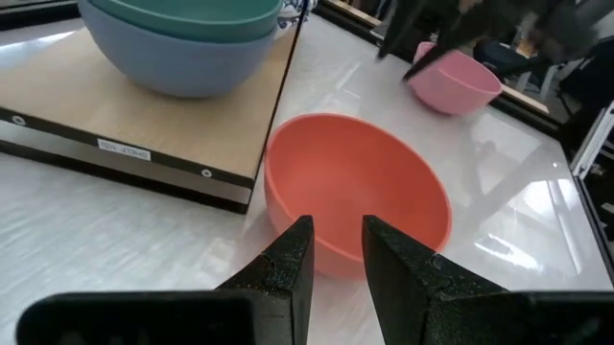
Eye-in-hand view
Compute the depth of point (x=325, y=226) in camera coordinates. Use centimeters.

Approximately 27.7 cm.

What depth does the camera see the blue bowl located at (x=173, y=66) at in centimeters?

Approximately 22.3 cm.

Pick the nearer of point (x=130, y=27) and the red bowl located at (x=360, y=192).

Point (x=130, y=27).

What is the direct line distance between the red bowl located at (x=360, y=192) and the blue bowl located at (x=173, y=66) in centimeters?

Approximately 19.3 cm.

